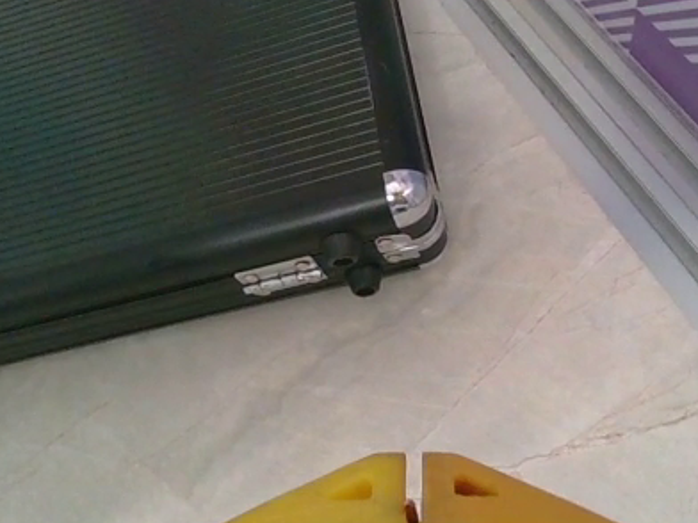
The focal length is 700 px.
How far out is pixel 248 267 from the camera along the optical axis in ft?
0.890

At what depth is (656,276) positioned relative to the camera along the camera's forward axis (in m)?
0.279

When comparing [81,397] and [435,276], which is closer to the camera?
[435,276]

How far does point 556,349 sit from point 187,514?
163 mm

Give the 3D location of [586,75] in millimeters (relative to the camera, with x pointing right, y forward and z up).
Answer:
(125, 355, 98)

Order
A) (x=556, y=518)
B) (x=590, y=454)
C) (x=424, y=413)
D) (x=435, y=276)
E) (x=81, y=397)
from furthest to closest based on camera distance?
(x=81, y=397) > (x=435, y=276) > (x=424, y=413) > (x=590, y=454) > (x=556, y=518)

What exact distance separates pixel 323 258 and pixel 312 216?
0.022 m

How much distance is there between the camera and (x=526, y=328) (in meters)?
0.281

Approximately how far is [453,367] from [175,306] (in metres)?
0.117

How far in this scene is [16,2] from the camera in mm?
346

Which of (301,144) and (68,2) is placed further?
(68,2)

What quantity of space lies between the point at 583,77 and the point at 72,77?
24.7cm

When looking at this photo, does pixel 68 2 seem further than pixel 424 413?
Yes

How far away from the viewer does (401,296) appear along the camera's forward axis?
301 mm

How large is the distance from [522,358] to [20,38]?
271 mm

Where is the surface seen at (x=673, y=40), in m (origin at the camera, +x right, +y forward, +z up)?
(0.158, 0.324, 0.108)

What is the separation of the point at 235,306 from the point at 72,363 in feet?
0.293

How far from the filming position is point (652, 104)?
0.348 meters

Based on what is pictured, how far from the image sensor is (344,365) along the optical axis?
0.973ft

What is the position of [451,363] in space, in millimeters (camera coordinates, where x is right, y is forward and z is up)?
(42, 284, -41)

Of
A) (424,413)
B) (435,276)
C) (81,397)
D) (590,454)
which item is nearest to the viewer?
(590,454)

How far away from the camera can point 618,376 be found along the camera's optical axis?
263 millimetres

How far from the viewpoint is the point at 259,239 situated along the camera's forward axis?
25.9 centimetres
